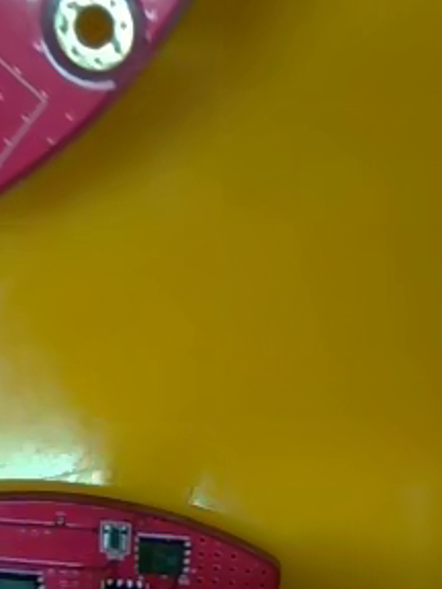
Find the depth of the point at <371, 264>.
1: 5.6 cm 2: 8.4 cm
2
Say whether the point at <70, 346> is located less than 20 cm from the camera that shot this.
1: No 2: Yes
2
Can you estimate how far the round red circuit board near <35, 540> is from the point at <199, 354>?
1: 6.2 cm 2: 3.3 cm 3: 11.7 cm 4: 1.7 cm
2
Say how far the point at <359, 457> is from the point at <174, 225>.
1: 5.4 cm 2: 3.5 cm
2
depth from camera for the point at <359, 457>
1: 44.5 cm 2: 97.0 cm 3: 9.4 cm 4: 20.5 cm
3
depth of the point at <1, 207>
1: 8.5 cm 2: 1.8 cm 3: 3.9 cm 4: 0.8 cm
1
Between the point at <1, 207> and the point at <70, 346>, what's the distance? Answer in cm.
1.7 cm
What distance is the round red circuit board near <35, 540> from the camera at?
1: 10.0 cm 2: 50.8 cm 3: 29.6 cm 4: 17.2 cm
1
